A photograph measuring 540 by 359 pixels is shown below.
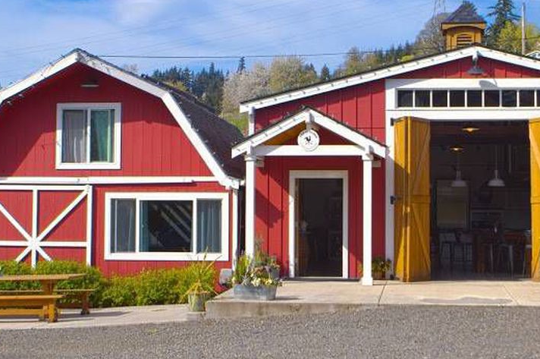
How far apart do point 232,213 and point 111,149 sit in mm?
2727

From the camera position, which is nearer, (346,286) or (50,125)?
(346,286)

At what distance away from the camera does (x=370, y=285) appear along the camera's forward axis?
49.2 ft

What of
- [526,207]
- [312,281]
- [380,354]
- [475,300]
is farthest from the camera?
[526,207]

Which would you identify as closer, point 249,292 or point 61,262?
point 249,292

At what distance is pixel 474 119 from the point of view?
16.3m

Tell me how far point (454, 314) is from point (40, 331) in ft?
18.2

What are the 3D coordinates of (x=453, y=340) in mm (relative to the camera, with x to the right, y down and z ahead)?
(1927, 1685, 9710)

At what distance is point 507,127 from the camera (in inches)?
743

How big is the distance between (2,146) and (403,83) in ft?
25.6

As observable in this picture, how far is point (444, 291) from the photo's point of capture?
1422 cm

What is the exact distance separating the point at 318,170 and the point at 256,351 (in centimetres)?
713

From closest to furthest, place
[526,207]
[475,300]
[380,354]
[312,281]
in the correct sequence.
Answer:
[380,354] → [475,300] → [312,281] → [526,207]

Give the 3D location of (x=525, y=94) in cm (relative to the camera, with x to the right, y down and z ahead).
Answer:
(456, -151, 1614)

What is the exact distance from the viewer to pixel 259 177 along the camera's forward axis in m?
16.5

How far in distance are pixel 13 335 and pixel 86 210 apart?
5.59 metres

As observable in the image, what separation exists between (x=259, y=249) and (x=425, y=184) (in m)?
3.47

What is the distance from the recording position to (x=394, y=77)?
53.7 ft

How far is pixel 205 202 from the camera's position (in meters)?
17.3

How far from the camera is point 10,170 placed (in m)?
17.9

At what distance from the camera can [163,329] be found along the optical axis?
12.0m

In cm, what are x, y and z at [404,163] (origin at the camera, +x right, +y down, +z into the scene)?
(233, -28, 1576)

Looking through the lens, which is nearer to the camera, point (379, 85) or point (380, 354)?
point (380, 354)
